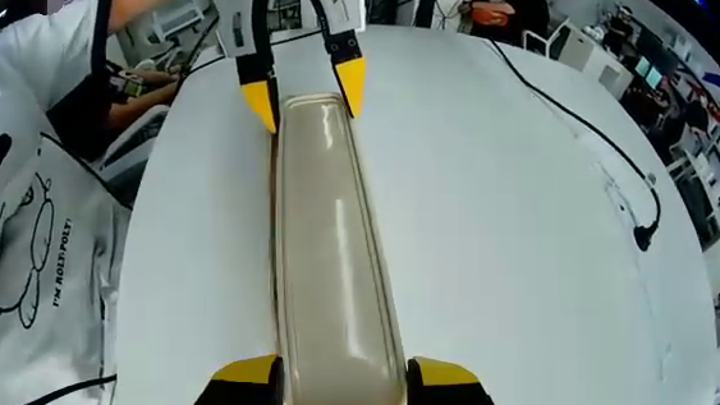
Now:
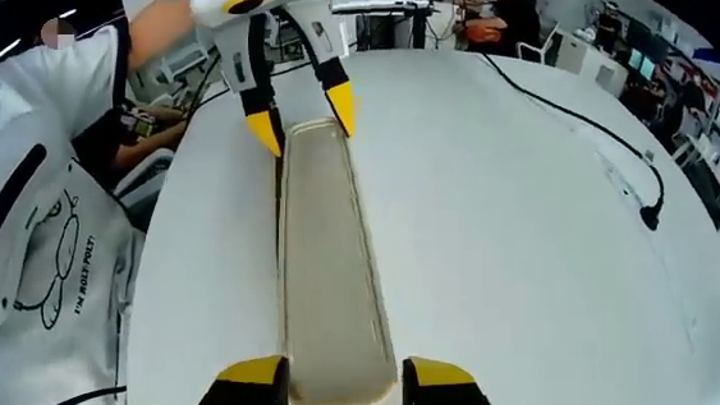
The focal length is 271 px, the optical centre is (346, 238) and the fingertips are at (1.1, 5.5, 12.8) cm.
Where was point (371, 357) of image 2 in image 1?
[378, 369]
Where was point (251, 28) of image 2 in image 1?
out of view
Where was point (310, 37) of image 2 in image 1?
[324, 5]
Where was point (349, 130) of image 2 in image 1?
[354, 110]
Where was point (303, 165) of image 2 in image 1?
[300, 141]
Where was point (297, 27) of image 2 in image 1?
out of view
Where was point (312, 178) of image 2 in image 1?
[310, 156]
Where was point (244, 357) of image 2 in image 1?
[240, 356]
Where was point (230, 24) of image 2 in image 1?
out of view
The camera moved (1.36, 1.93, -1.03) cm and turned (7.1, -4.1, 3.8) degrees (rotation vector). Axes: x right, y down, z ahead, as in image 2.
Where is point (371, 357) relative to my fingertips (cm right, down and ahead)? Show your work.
Same point in image 1: (378, 369)
Lens distortion: too large to triangulate
Estimated depth ≈ 11.8 cm
Right of the camera ≈ 1.2 cm
Down from the camera ≈ 5.6 cm
From the fingertips = (right, down, depth) - fingertips = (1.2, 5.6, 11.8) - (1.1, 5.5, 12.8) = (0.1, 0.1, -1.0) cm
Would the fingertips close on that exact spot? yes
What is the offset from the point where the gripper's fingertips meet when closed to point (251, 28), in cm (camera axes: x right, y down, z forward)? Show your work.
Same point in image 1: out of view, so can't triangulate
Estimated depth ≈ 15.1 cm
Right of the camera ≈ -7.3 cm
Down from the camera ≈ -16.1 cm
From the fingertips = (right, down, depth) - fingertips = (-7.3, -16.1, 15.1) - (1.1, 5.5, 12.8) = (-8.4, -21.6, 2.3) cm
Would the fingertips close on that exact spot? no
